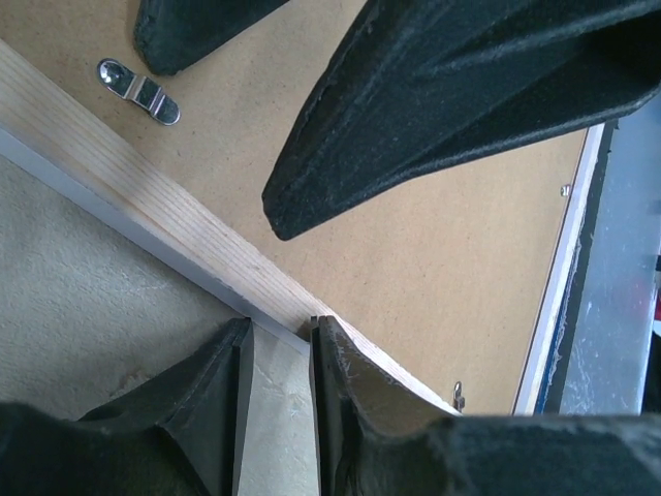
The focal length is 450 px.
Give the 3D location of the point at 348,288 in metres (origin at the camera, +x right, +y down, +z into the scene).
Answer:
(0.007, 0.016, 0.179)

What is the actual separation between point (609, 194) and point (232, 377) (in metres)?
0.54

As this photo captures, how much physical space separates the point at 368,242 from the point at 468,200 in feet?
0.30

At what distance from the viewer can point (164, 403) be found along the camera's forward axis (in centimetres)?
7.5

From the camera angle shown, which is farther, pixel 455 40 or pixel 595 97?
pixel 595 97

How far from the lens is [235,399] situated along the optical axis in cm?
10.5

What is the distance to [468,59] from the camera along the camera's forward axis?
0.07m

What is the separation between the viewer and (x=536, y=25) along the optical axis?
0.07 metres

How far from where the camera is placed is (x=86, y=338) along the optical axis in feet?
0.37

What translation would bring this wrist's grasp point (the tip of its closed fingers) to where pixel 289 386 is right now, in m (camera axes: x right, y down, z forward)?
(0.000, 0.027, 0.022)

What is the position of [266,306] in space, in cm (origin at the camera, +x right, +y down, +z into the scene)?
(-2.0, 1.8, 13.4)

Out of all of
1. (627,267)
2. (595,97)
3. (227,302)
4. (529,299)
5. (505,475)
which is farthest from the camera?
(627,267)

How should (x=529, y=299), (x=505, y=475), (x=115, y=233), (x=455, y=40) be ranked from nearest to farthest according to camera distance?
(x=505, y=475) → (x=455, y=40) → (x=115, y=233) → (x=529, y=299)

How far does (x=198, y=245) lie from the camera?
0.12 meters

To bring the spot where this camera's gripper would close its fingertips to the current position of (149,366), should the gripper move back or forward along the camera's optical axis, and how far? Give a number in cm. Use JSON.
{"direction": "back", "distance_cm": 2.1}

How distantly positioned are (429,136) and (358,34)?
0.03 metres

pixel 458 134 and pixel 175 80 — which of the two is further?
pixel 175 80

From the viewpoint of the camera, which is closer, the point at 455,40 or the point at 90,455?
the point at 90,455

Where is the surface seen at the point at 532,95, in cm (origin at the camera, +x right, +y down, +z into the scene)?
(3.9, -3.0, 8.9)

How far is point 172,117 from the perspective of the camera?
0.388ft

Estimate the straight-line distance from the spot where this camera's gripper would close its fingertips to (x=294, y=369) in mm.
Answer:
32

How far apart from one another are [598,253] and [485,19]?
50.2 centimetres

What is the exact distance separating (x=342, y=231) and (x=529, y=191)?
0.658 feet

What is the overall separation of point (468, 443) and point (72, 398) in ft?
0.37

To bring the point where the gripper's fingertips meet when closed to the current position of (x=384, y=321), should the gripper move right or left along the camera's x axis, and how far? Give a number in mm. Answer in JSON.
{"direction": "right", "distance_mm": 40}

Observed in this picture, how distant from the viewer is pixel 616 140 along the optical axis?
20.59 inches

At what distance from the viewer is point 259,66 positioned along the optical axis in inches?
5.56
